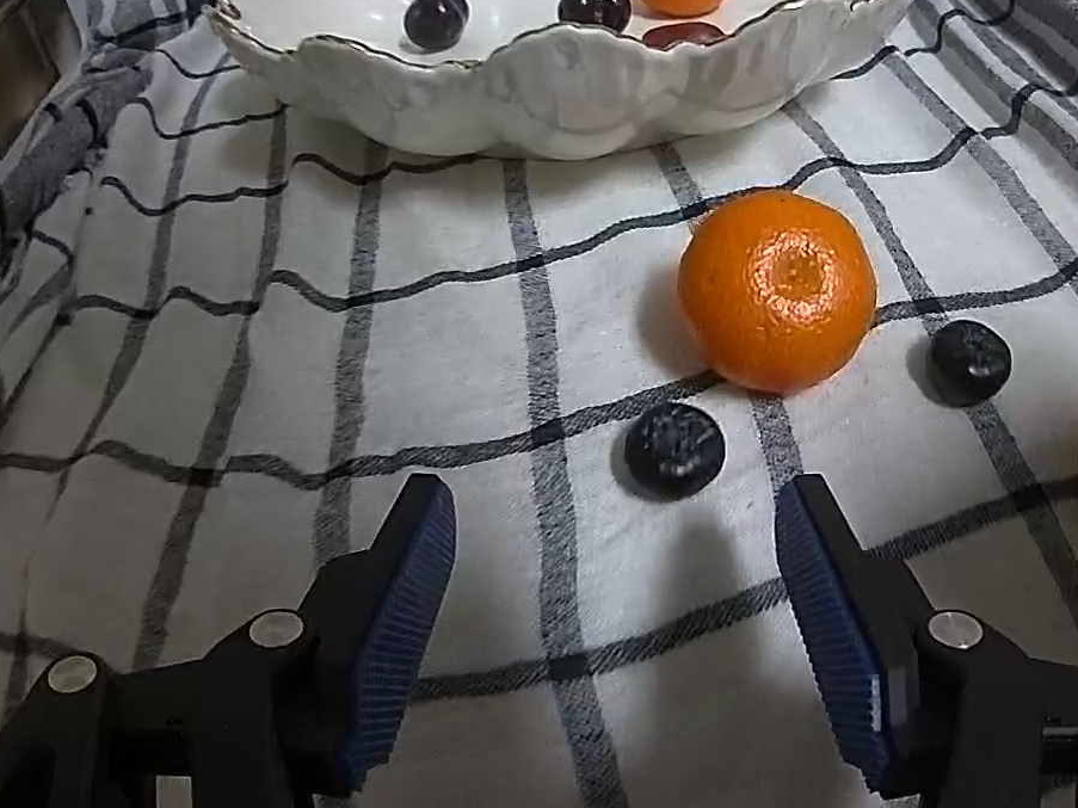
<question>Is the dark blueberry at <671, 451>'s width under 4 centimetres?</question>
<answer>yes</answer>
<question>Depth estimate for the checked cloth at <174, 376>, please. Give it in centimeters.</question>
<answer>18.6 centimetres</answer>
